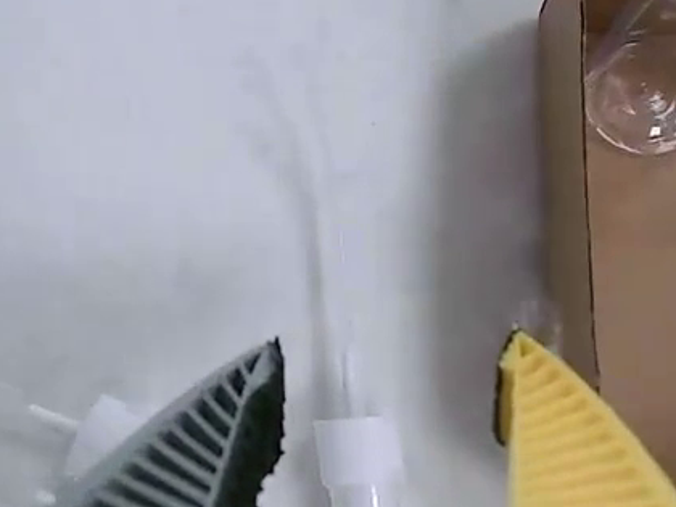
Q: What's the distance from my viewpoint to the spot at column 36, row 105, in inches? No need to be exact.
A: 9 inches
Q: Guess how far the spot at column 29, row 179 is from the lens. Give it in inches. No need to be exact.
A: 9 inches
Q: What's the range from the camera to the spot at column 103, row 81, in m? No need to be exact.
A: 0.24 meters
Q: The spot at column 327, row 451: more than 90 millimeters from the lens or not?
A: yes
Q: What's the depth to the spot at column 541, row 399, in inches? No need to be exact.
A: 4 inches
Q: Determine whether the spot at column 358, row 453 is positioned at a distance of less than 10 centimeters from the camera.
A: no
